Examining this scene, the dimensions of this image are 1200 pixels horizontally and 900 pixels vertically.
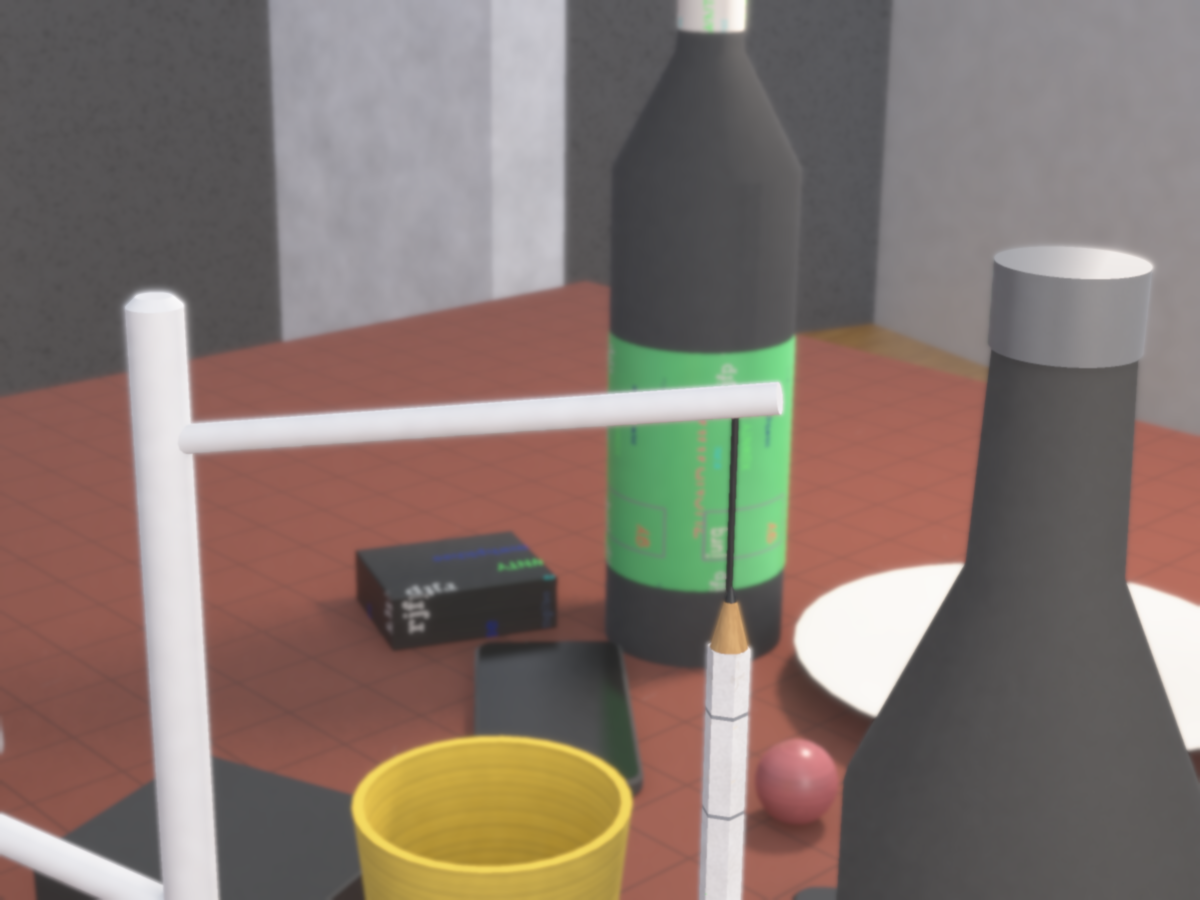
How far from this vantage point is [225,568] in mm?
1018

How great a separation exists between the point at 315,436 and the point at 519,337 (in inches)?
44.49

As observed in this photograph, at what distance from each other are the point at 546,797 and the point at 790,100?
4.021 m

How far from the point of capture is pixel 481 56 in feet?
6.256

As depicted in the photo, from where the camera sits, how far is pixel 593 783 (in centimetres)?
56.7

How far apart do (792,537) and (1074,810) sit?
709 mm

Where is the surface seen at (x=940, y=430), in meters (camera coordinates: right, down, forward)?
(0.228, -0.013, 1.271)

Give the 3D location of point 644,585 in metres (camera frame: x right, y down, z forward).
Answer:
(0.021, 0.064, 0.899)

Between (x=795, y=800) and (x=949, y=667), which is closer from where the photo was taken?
(x=949, y=667)

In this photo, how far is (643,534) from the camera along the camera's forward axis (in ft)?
2.925

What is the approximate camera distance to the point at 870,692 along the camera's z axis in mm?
856

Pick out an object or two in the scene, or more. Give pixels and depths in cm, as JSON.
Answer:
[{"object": "ball", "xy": [796, 782], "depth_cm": 74.4}, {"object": "bottle", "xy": [700, 329], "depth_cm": 85.2}]

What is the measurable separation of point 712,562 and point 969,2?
3.635m

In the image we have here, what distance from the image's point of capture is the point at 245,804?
2.296 ft

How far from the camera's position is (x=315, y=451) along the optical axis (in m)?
1.211

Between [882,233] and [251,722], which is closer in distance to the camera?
[251,722]

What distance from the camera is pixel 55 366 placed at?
3819mm
